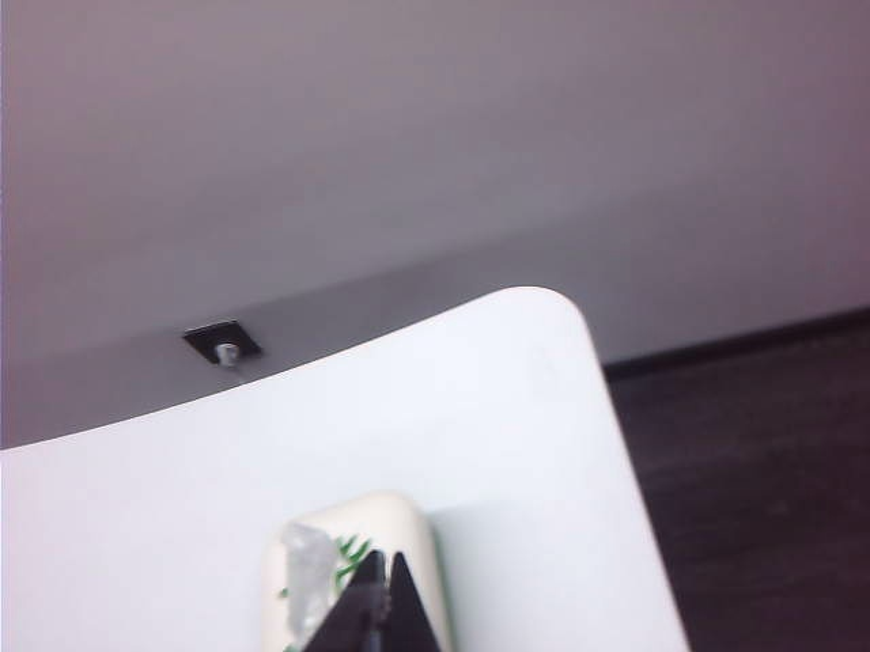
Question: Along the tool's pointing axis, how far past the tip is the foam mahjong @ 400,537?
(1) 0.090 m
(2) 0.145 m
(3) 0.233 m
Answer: 2

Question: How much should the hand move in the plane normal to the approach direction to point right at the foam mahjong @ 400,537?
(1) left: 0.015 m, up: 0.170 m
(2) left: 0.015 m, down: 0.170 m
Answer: 2

